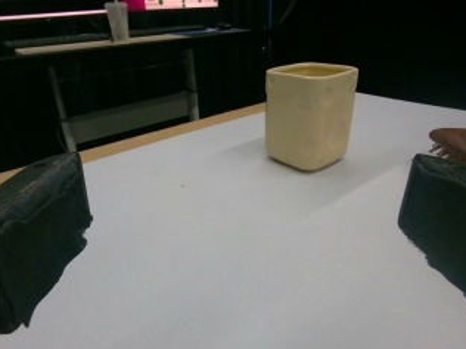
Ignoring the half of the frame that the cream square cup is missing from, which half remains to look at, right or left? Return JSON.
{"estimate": "right"}
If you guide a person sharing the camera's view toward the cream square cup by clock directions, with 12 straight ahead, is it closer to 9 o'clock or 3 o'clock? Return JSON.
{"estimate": "3 o'clock"}
